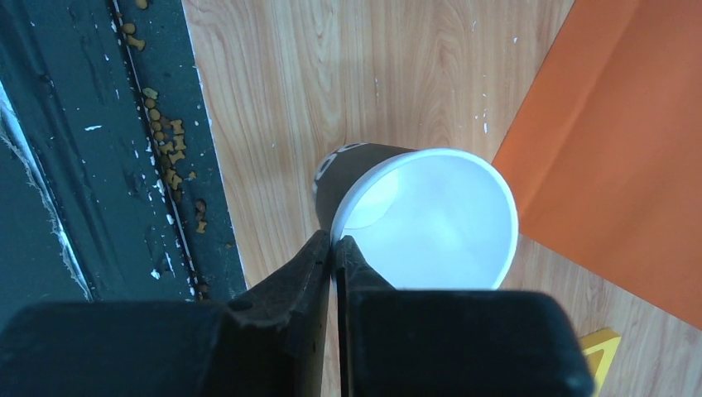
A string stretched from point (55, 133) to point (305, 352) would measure 8.5 inches.
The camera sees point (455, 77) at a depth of 10.7 inches.
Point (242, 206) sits 10.0 inches from the camera.
